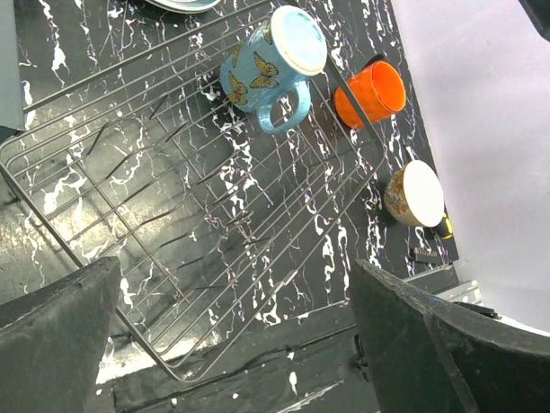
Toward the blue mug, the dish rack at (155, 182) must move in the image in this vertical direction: up.
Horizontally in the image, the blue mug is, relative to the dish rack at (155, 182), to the right.
